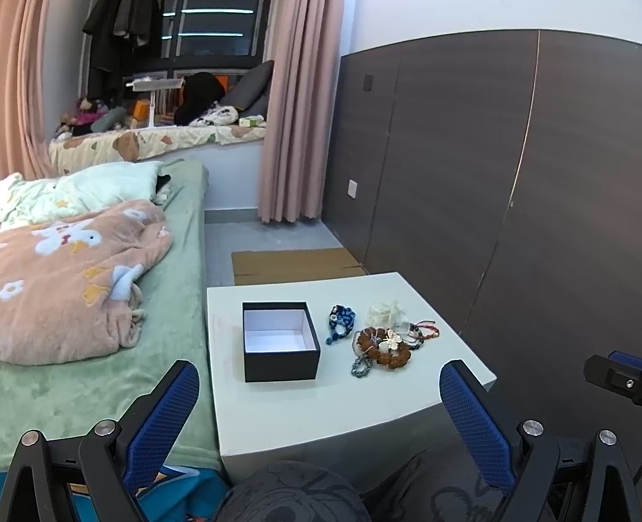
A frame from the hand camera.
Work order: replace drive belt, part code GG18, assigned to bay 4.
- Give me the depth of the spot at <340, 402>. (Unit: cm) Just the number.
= 38.9
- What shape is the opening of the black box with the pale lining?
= Roughly rectangular
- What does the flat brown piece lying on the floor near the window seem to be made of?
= It seems to be made of cardboard.
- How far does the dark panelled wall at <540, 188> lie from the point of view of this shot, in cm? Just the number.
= 65.0
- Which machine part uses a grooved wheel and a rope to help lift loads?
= A pulley
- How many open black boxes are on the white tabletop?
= Just one
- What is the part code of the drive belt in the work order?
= The drive belt's part code is GG18.
